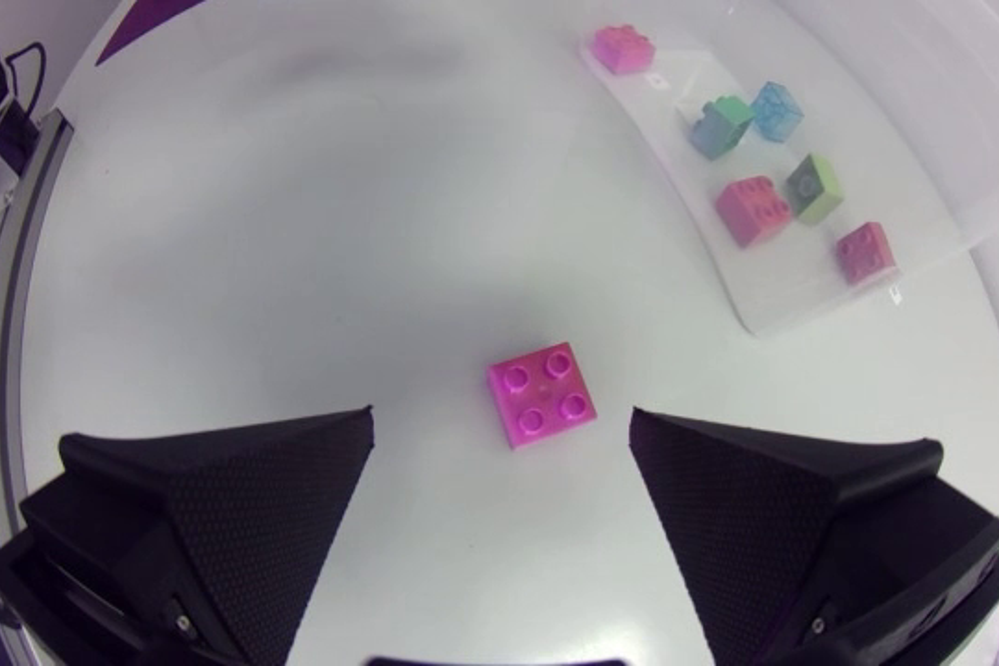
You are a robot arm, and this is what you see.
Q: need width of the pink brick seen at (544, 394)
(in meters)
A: 0.033 meters
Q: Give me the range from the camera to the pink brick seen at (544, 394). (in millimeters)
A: 148 millimeters
